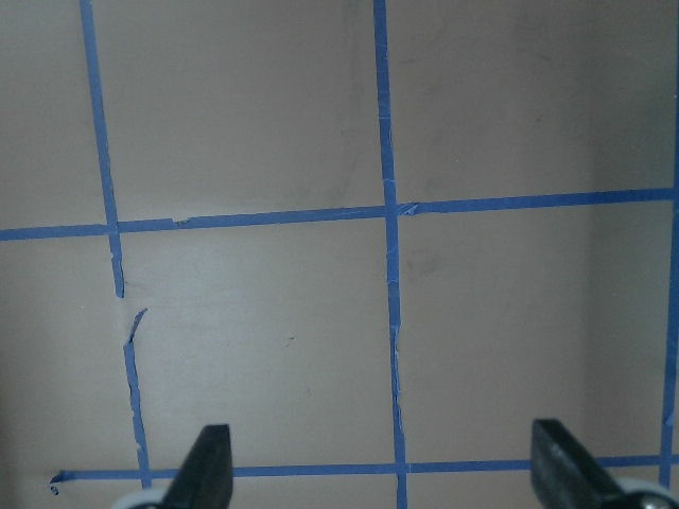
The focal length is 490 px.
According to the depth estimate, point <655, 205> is 16.0 in from the camera.
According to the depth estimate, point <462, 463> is 17.9 in from the camera.
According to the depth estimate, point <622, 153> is 15.8 in from the camera.
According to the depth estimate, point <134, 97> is 16.4 in from the camera.
